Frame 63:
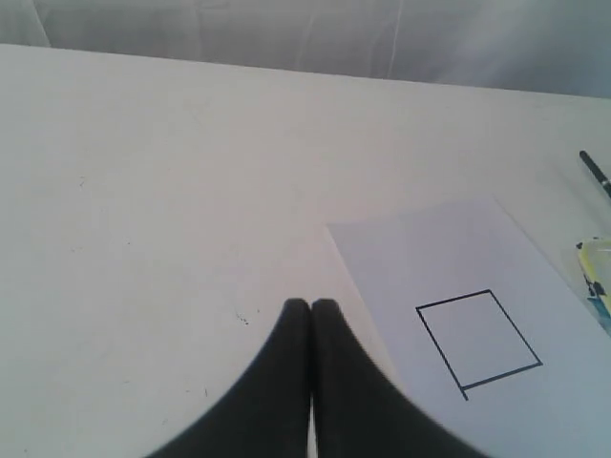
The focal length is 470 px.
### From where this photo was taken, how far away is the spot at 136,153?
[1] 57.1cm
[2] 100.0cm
[1] 57.1cm

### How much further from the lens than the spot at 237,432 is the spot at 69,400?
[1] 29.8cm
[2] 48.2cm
[1] 29.8cm

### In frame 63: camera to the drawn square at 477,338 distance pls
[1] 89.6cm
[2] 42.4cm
[2] 42.4cm

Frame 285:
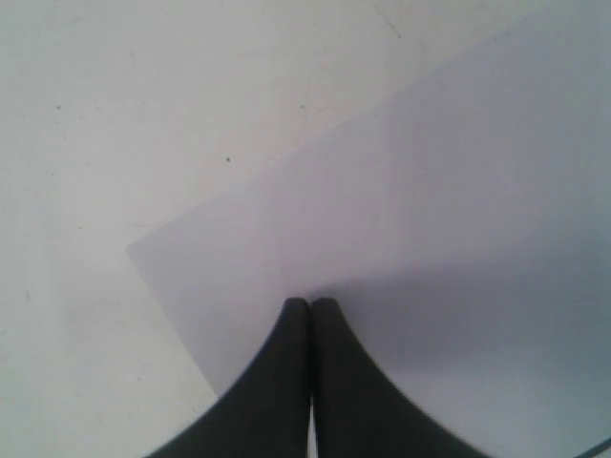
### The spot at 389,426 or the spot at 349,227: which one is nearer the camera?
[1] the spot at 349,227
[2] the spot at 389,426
[2] the spot at 389,426

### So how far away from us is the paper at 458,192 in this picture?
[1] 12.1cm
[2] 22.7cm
[1] 12.1cm

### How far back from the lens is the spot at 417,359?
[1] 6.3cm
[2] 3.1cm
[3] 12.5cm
[3] 12.5cm

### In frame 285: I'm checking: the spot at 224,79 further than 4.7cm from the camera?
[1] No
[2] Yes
[2] Yes

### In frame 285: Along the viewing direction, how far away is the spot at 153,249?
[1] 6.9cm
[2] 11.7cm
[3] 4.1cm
[2] 11.7cm

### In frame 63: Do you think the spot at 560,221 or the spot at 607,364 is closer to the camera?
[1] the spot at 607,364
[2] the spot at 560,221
[1] the spot at 607,364

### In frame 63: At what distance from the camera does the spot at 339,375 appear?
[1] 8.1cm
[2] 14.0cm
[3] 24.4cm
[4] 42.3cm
[1] 8.1cm

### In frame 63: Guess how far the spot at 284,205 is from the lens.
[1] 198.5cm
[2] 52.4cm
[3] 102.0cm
[2] 52.4cm

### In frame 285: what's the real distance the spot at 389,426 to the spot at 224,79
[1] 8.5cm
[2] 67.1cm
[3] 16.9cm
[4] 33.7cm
[1] 8.5cm

